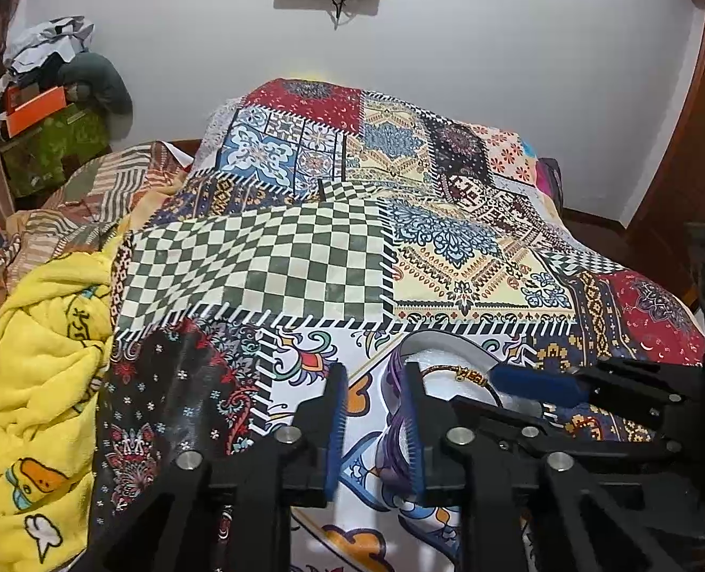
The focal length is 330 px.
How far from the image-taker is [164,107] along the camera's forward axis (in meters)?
1.152

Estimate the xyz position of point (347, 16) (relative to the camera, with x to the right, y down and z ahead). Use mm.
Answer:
(-43, -1064, 968)

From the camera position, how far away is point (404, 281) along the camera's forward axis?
250 mm

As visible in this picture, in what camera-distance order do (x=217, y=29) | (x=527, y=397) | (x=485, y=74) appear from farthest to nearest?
(x=485, y=74), (x=217, y=29), (x=527, y=397)

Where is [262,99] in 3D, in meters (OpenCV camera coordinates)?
(-0.177, -0.354, 0.538)

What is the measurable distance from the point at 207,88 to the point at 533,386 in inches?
59.96

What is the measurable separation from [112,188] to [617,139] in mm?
2286

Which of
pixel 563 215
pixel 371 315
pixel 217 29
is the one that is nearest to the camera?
pixel 371 315

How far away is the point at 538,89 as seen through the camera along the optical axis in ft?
3.790

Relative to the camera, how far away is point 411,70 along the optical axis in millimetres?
1147

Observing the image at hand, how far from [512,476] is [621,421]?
236mm

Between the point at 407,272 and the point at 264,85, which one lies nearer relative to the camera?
the point at 407,272

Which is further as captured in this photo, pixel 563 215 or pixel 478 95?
pixel 563 215

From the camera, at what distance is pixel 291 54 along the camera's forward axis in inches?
42.39

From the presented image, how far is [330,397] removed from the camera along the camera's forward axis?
0.098 meters

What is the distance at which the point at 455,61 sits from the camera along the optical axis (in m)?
1.104

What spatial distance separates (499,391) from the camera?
0.165 metres

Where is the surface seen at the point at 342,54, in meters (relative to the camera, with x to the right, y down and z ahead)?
(-0.057, -0.942, 1.091)

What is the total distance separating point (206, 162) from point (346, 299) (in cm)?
36.3

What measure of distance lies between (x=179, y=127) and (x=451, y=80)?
1.237 metres

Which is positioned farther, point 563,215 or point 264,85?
point 563,215

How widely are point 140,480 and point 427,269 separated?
28.2cm

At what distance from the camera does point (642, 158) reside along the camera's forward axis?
4.342ft
